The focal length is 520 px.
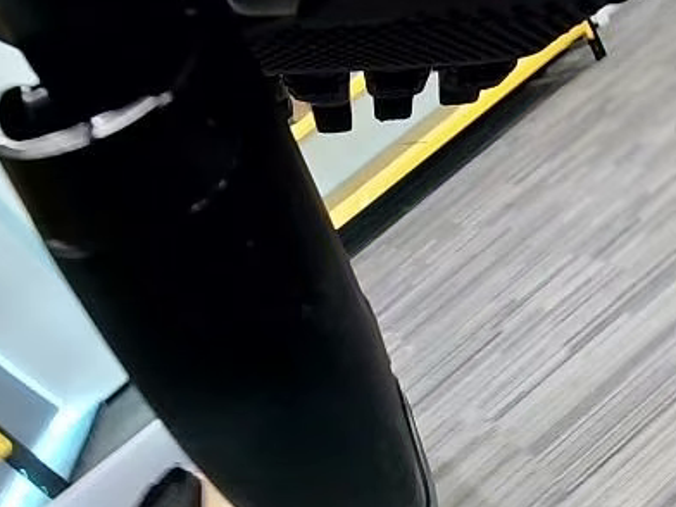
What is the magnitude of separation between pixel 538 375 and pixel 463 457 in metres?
0.227

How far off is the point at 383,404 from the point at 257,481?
0.066 feet

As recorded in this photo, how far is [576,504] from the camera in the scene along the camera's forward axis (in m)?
0.775

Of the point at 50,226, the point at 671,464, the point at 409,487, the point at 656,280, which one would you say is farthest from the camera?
the point at 656,280

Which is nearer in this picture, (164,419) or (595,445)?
(164,419)

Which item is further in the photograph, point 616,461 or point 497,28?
point 616,461

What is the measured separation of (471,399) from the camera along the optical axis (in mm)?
1102

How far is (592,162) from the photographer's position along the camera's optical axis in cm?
162.7

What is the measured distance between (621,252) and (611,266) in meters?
0.049

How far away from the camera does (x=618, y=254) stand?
1.184m

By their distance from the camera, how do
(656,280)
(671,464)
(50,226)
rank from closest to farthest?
(50,226) → (671,464) → (656,280)

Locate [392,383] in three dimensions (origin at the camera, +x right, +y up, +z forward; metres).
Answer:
(0.008, -0.019, 0.076)

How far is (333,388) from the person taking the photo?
0.065m

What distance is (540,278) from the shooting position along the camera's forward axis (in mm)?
1301

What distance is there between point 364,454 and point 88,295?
0.137 ft

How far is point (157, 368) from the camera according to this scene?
0.061 m

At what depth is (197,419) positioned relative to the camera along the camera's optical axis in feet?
0.211

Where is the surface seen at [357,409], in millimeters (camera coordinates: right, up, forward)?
(3, -21, 69)

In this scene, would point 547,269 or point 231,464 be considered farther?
point 547,269

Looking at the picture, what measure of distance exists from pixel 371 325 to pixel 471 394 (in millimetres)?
1119

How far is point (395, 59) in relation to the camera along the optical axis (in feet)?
0.250

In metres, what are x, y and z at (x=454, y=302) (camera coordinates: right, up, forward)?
(0.338, -0.140, 1.472)
